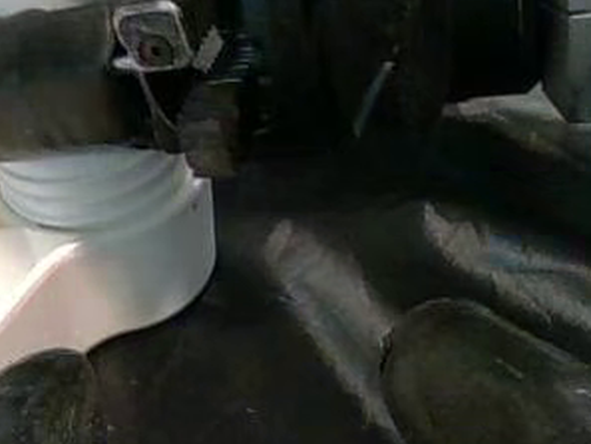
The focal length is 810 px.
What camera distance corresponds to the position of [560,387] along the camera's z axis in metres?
0.075

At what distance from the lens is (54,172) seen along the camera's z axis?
0.147 meters

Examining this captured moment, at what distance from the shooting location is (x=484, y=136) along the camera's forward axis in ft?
0.702

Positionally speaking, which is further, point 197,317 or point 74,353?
point 197,317

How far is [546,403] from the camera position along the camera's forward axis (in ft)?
0.243

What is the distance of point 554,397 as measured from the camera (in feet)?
0.244

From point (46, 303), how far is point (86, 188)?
24 mm

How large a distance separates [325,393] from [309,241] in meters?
0.045

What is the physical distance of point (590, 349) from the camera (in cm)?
16.3

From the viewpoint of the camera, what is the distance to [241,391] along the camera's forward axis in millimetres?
161

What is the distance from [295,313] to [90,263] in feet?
0.152

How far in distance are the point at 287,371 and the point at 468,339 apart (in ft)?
0.259

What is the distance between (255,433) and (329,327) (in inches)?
1.21

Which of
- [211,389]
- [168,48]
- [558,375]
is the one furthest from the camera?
[211,389]

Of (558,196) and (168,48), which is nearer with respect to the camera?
(168,48)

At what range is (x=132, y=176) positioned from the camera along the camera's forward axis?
15.2 cm

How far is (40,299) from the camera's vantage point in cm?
14.7

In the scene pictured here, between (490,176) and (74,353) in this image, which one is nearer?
(74,353)

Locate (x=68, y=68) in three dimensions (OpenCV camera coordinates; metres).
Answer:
(-0.036, -0.024, 0.124)

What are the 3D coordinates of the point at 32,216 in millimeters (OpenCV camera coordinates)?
(-53, -1, 157)

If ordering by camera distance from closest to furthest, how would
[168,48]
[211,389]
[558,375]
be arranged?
[558,375]
[168,48]
[211,389]

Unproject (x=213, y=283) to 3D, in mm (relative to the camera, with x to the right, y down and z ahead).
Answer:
(-19, 14, 186)

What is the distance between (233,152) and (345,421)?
0.059 m
